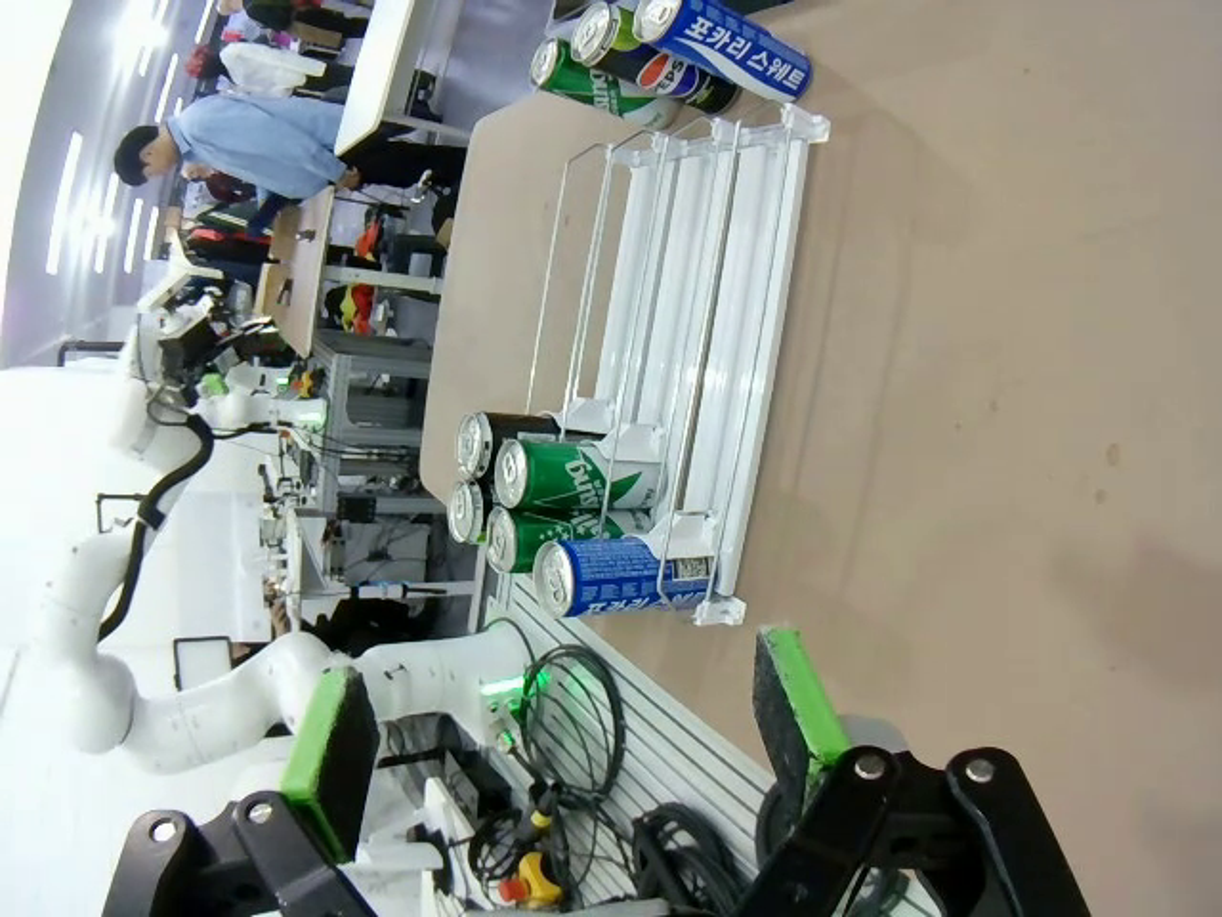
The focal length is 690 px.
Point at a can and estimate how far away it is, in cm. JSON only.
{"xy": [604, 574], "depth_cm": 45.6}
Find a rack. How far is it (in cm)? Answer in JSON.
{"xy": [697, 205], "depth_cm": 55.5}
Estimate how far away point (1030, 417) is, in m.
0.33
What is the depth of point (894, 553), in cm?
40.6
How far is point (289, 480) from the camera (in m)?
2.82
